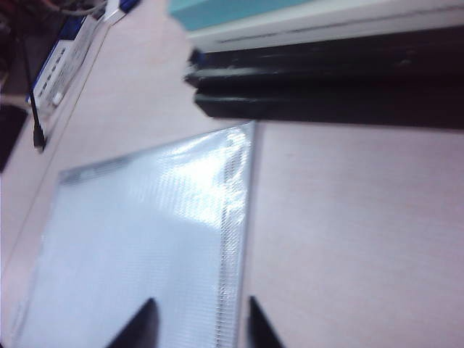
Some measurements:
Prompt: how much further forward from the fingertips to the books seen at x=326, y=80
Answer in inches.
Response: 6.0 inches

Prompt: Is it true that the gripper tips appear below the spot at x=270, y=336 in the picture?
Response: no

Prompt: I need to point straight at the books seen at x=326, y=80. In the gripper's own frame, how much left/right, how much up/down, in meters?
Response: 0.064 meters to the right, 0.021 meters up

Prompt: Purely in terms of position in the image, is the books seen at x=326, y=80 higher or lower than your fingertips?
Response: higher

